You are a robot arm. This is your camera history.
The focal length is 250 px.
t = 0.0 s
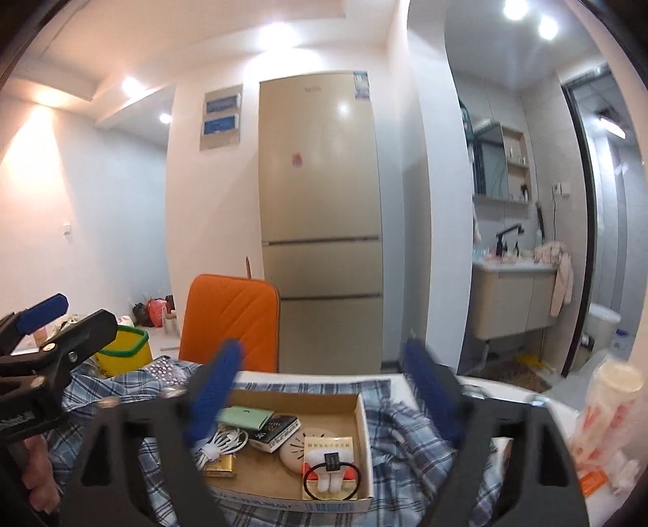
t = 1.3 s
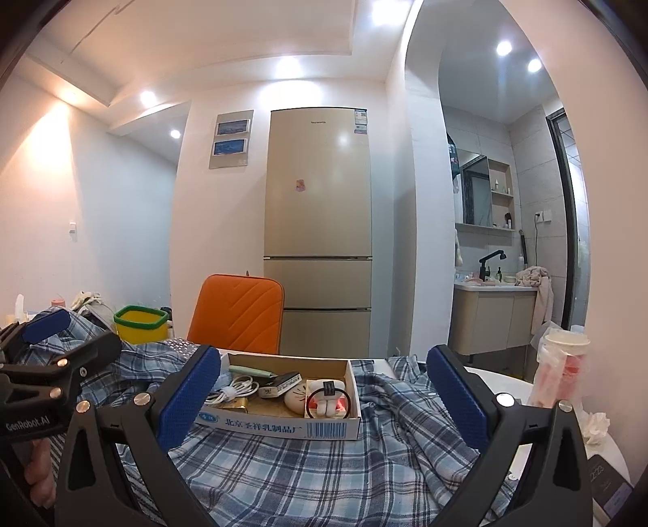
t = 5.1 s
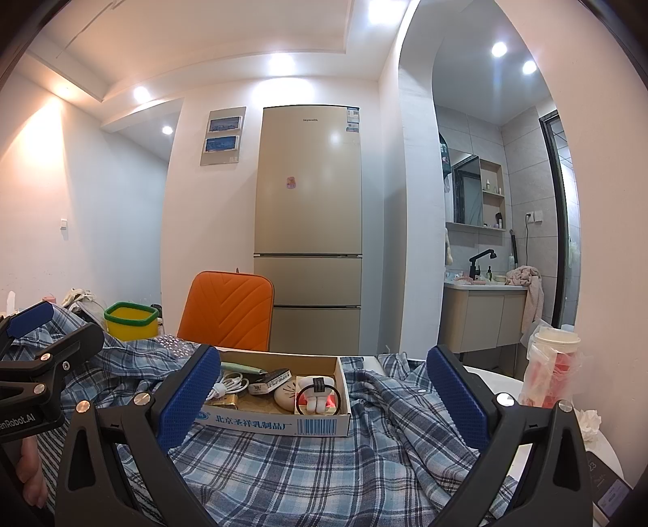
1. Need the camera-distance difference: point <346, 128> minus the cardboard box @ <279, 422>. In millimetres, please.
868
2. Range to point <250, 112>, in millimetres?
1587
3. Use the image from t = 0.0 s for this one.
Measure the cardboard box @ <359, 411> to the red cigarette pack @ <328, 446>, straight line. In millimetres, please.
88
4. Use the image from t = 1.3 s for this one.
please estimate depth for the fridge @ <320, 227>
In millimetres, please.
1165
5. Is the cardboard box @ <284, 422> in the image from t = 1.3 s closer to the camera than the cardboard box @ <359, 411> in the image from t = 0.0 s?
yes
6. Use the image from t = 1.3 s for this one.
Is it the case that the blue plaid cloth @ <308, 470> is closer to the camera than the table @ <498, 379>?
yes
